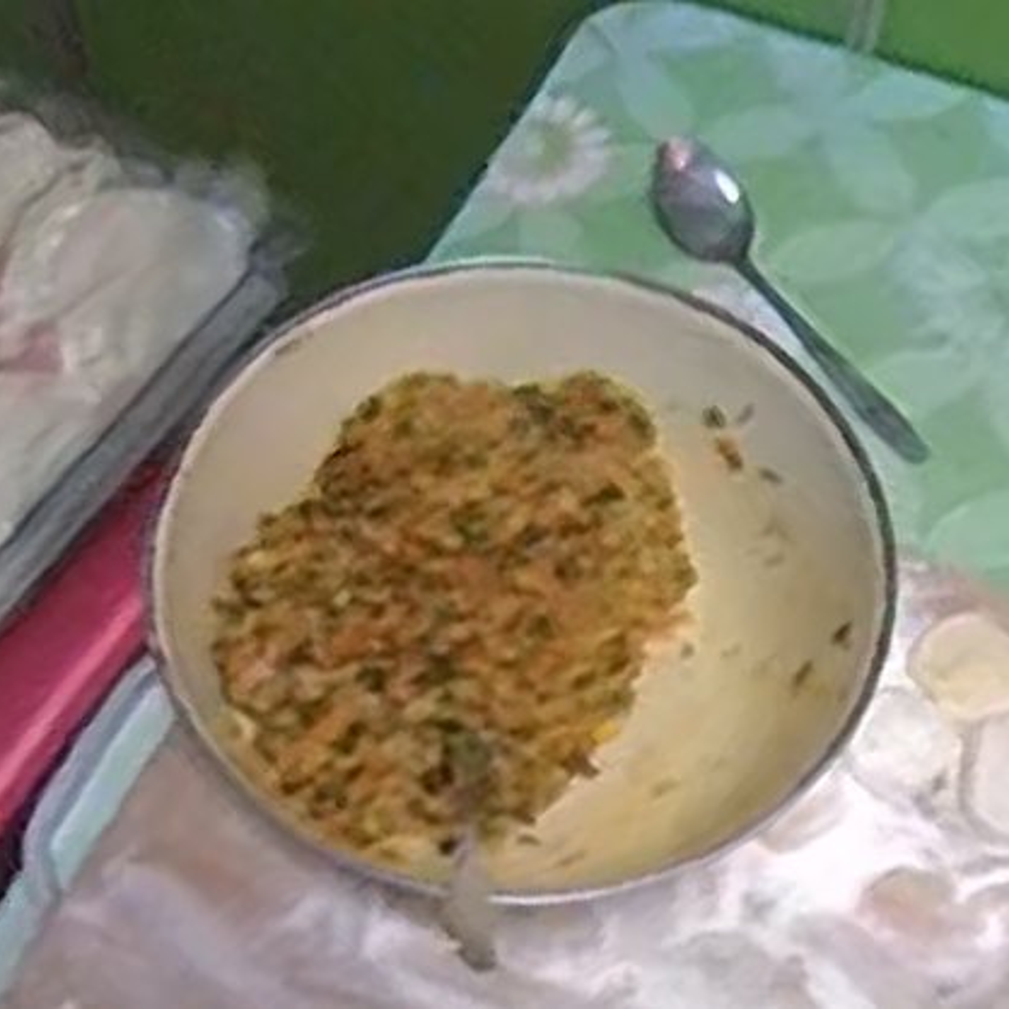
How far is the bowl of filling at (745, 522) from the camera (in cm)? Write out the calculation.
Opposite edges: (148, 577), (898, 577)
Physical span: about 22.7 cm
Span in the image = 898 - 148 = 750 px
Focal length: about 1780 px
Distance from the camera = focal length * physical span / span in the image = 1780 * 22.7 / 750 = 53.9 cm
